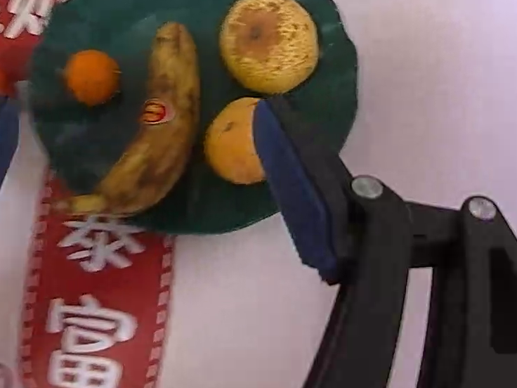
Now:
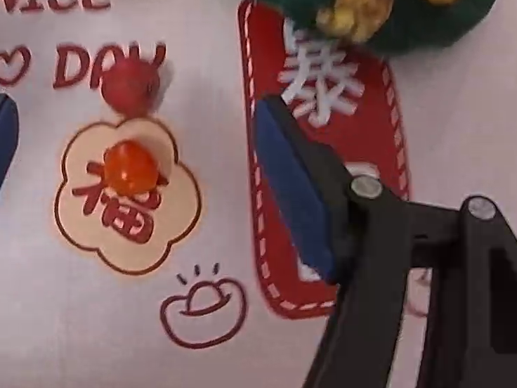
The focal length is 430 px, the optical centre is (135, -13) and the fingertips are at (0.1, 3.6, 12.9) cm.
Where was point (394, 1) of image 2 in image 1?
[176, 182]
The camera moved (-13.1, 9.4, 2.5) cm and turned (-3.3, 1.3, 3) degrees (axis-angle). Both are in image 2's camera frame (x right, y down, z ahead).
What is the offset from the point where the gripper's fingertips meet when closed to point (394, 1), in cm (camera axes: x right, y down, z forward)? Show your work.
Same point in image 1: (176, 182)
Lens distortion: too large to triangulate
Estimated depth ≈ 24.4 cm
Right of the camera ≈ 16.9 cm
Down from the camera ≈ 0.9 cm
Offset = (right, down, depth) - fingertips = (16.9, 0.9, 24.4) - (0.1, 3.6, 12.9) = (16.8, -2.7, 11.5) cm
If I closed now, would that point be between the fingertips? no
